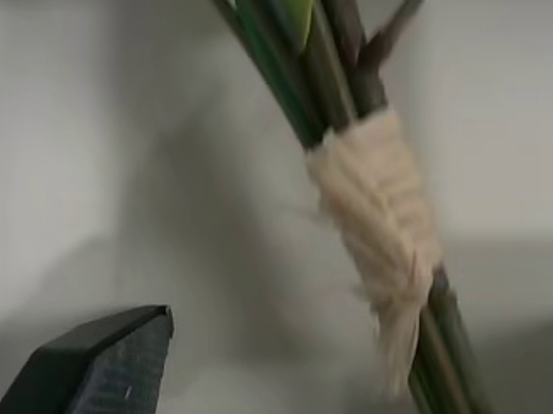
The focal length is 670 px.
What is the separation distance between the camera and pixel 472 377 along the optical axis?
92 millimetres

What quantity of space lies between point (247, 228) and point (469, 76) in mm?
43

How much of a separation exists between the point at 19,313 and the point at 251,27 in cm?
5.9

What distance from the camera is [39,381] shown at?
0.072 meters

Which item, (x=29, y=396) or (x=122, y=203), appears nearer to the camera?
(x=29, y=396)

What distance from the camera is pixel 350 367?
10.2cm

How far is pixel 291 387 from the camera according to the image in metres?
0.103

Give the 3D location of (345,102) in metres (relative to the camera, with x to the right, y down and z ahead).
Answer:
(0.009, -0.013, 0.088)

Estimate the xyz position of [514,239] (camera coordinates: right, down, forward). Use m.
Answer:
(0.038, 0.005, 0.103)

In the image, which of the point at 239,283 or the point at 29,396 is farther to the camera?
the point at 239,283

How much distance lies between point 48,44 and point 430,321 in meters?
0.077

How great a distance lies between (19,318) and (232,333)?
35 mm

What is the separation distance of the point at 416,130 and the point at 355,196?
0.026 metres

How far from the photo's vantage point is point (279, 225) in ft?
0.353

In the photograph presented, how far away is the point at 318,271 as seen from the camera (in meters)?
0.105

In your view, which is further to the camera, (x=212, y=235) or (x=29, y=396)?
(x=212, y=235)

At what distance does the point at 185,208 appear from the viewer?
0.111m

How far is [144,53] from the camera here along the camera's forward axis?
0.114m

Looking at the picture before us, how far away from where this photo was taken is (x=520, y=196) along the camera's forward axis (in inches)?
4.12

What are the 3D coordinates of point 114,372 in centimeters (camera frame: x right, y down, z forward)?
(-1.9, 2.0, 8.0)

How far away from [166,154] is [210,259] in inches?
0.73
